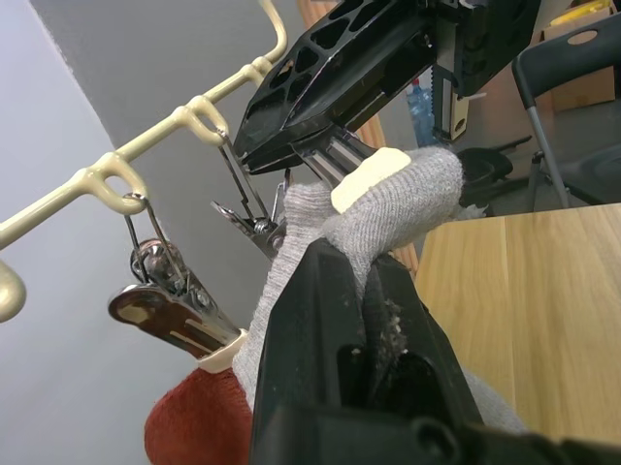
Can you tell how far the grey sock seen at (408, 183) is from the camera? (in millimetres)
87 mm.
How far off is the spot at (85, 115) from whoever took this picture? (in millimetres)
713 mm.
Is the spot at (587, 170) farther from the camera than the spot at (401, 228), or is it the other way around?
The spot at (587, 170).
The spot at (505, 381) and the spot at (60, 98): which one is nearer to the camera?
The spot at (505, 381).
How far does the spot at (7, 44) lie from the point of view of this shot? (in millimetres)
610 mm.
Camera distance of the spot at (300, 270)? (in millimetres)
77 mm.
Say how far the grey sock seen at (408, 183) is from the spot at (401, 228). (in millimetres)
10 mm.
